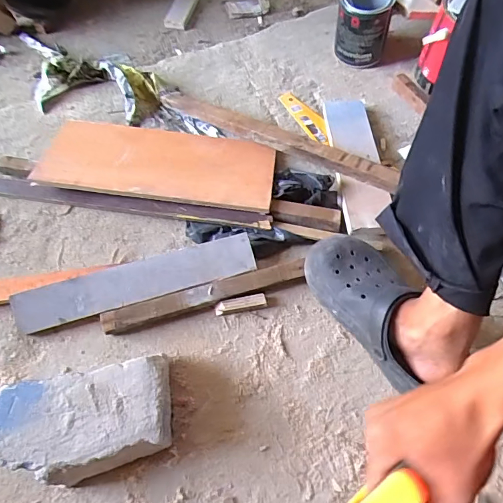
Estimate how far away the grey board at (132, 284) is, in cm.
63.1
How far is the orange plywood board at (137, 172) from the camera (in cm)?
73.2
